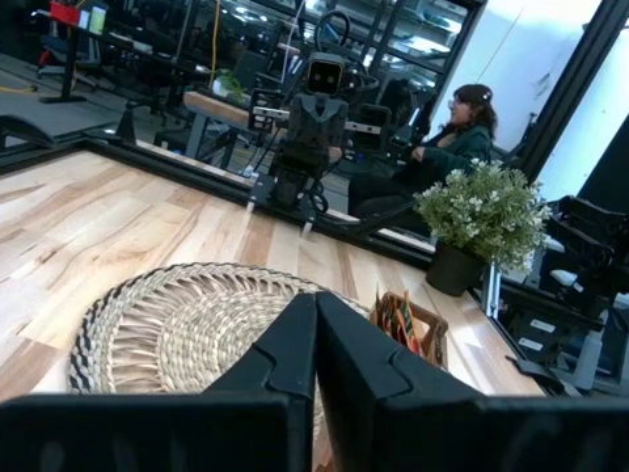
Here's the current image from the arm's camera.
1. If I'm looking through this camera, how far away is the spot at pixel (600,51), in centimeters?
66.4
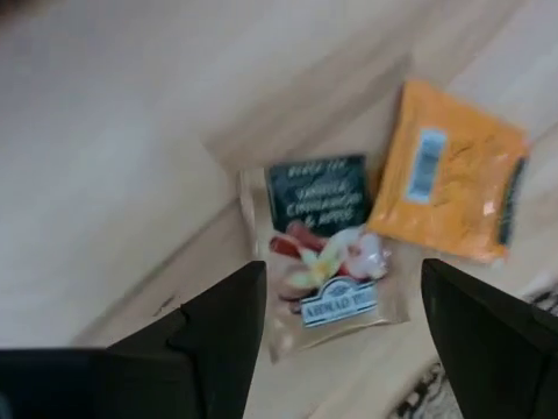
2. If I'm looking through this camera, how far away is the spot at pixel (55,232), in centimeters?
13.0
